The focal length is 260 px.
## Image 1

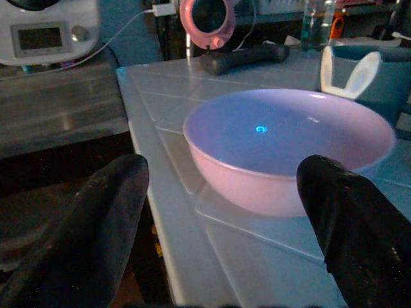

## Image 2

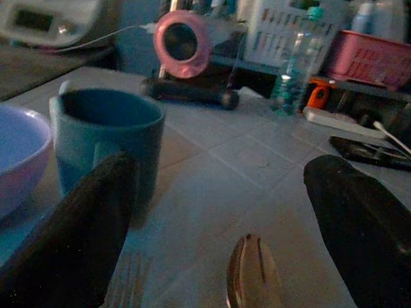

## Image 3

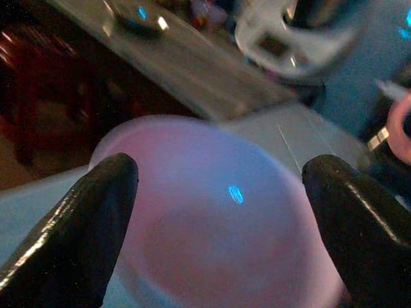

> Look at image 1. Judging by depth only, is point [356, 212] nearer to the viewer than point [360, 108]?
yes
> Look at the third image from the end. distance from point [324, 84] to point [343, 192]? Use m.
0.218 m
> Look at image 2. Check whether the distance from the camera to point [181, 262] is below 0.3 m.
yes
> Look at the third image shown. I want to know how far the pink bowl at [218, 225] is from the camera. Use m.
0.193 m
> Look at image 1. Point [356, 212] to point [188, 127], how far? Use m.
0.161 m
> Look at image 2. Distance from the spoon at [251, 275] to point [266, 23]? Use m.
0.586 m
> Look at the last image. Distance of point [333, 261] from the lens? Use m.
0.085 m
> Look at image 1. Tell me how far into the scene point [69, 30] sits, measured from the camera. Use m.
0.598 m
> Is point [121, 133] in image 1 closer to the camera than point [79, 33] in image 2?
yes
